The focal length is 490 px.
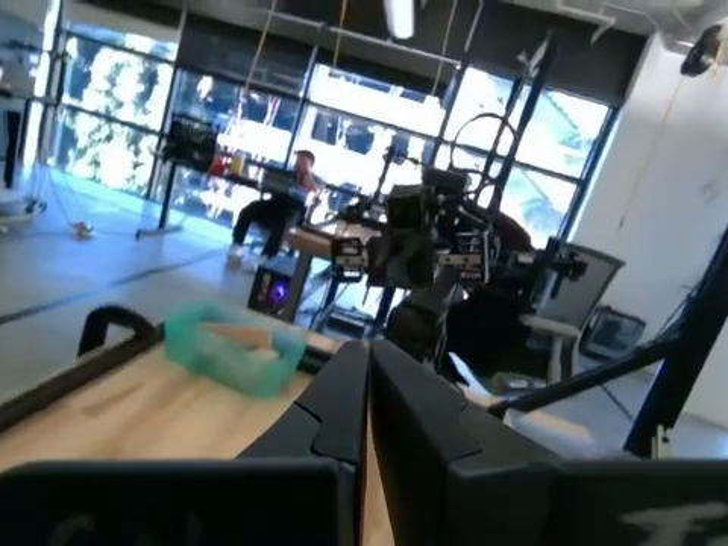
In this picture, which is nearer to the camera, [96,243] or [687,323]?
[687,323]

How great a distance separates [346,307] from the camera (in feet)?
10.817

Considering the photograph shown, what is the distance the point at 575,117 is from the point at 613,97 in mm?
345

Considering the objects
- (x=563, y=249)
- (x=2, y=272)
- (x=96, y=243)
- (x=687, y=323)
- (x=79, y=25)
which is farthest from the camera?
(x=79, y=25)

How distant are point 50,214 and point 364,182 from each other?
290.8 centimetres

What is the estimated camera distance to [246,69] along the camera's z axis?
15.354ft

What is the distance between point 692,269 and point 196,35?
5190 mm

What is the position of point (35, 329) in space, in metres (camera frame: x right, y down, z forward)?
(-1.624, 0.281, 2.278)

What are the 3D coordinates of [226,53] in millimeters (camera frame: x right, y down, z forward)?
(-1336, -2130, 4674)

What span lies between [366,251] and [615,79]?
16.486 feet

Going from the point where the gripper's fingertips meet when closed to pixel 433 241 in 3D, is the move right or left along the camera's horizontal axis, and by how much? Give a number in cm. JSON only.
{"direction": "right", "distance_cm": 7.5}

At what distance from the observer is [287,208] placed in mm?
4275

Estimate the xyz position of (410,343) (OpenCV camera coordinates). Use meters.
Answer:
(0.067, 0.106, 0.745)

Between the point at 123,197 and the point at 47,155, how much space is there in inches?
35.21

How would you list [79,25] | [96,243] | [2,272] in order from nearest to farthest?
1. [2,272]
2. [96,243]
3. [79,25]

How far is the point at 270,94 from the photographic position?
15.417 ft

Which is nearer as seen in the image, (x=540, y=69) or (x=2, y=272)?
(x=2, y=272)

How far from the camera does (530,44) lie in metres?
4.589

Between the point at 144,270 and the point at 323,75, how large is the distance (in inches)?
98.28

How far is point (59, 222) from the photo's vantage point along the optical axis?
4.072 meters

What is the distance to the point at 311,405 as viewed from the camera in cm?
7.3

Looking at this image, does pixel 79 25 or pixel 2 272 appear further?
pixel 79 25

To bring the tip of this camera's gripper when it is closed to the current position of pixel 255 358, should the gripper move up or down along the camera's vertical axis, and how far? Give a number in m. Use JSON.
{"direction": "down", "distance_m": 0.094}

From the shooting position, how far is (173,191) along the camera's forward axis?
4803 millimetres

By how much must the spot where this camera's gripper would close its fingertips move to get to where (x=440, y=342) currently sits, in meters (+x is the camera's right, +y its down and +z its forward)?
(0.114, 0.085, 0.650)

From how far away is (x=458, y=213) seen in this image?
620 millimetres

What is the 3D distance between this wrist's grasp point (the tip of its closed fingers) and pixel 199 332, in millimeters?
595
